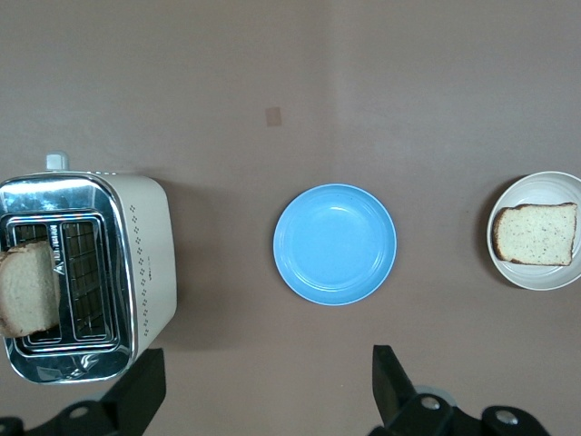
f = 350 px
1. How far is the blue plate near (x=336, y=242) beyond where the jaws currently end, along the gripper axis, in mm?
417 millimeters
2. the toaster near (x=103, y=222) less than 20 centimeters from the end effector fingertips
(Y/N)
N
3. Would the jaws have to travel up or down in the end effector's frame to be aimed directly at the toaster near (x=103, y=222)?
up
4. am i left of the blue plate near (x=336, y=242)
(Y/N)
Y
